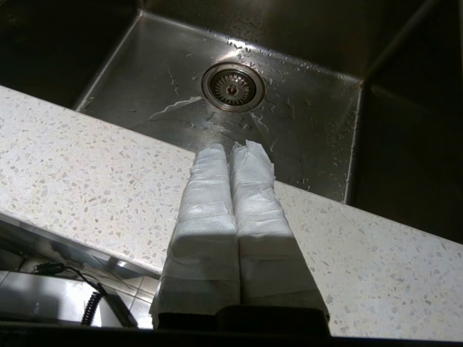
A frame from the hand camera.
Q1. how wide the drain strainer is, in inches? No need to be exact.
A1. 5 inches

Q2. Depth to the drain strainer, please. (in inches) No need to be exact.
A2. 23 inches

